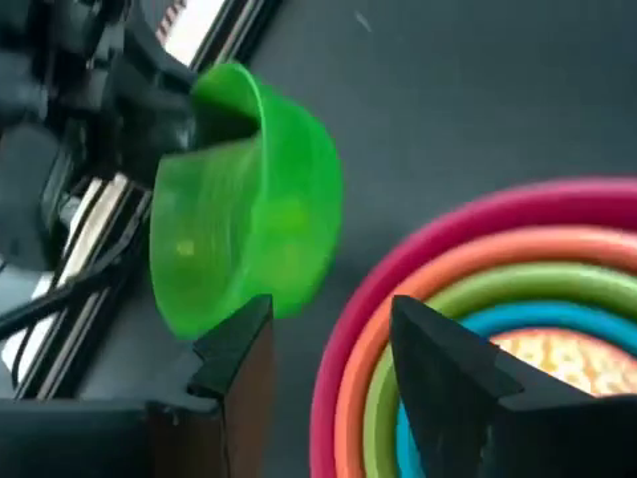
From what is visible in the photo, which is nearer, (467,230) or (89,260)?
(467,230)

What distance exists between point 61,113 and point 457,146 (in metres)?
0.320

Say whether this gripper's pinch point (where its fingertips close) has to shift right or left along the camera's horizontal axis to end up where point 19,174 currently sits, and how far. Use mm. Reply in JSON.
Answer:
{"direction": "left", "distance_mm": 121}

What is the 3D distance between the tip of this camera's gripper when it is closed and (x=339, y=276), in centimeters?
29.9

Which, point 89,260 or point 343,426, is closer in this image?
point 343,426

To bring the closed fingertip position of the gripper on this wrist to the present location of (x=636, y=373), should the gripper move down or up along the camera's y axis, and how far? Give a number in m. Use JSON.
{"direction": "down", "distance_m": 0.046}

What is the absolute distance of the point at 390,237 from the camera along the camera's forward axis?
39.9cm

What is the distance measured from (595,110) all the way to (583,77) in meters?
0.034

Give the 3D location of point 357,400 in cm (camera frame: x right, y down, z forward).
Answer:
(2.3, 9.6, 26.1)

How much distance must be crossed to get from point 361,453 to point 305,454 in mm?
128

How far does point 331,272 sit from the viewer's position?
412mm

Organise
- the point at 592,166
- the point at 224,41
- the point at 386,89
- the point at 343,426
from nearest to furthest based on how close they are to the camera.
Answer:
the point at 343,426 < the point at 592,166 < the point at 386,89 < the point at 224,41

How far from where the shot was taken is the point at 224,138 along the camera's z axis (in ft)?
0.775

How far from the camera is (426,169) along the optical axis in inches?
15.96

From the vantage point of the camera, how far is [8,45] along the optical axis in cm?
18.4

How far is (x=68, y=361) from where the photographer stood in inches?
21.02

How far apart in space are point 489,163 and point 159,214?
0.278 m

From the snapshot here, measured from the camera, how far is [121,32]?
0.215 metres

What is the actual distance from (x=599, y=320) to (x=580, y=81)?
0.228 metres

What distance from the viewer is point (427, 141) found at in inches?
16.32

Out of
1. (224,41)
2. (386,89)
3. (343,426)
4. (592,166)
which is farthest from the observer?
(224,41)

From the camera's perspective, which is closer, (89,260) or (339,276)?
(339,276)

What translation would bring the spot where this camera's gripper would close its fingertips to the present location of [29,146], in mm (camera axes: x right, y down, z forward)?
(-120, -57, 59)

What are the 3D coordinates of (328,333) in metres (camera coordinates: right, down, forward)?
(0.008, 0.086, 0.393)

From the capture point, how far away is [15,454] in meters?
0.034

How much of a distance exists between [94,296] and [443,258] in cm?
47.0

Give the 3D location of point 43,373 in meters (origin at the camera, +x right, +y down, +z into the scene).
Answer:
(-0.365, 0.178, 0.539)
